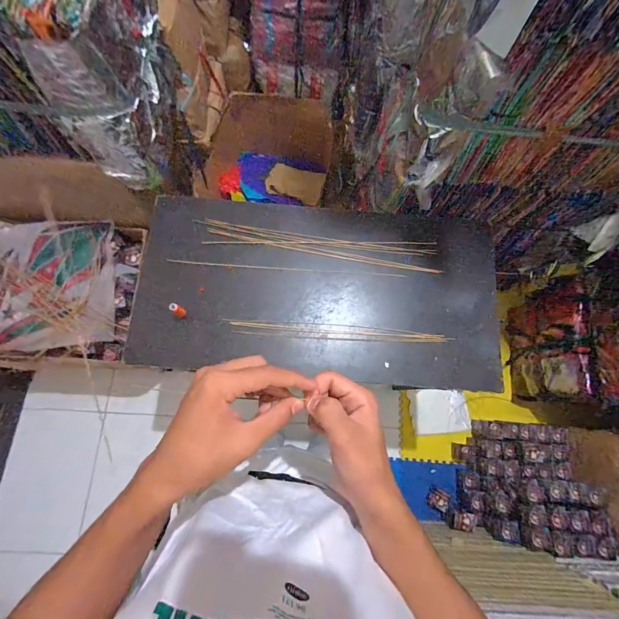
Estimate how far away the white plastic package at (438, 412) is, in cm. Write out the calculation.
Edge pixels: (409, 412), (468, 412)
Real span ~ 24.0 cm
Apparent span = 468 - 409 = 59 px
Focal length ~ 330 px
Distance from the camera = focal length * real span / apparent span = 330 * 24.0 / 59 = 134.2 cm
